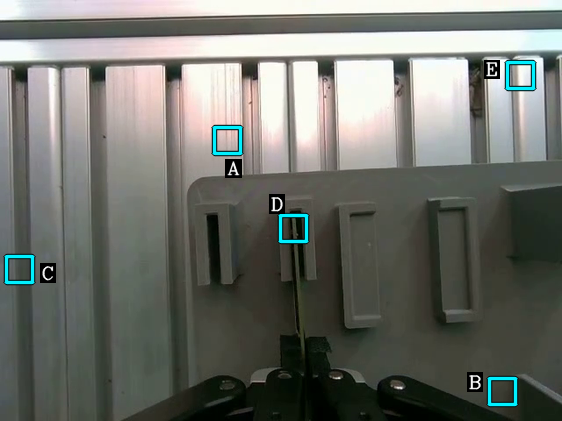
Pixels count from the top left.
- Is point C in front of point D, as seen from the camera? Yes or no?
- No
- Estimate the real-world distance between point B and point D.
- ~0.136 metres
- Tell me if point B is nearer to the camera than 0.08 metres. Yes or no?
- No
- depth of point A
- ~0.180 metres
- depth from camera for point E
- ~0.182 metres
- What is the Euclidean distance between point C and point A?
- ~0.127 metres
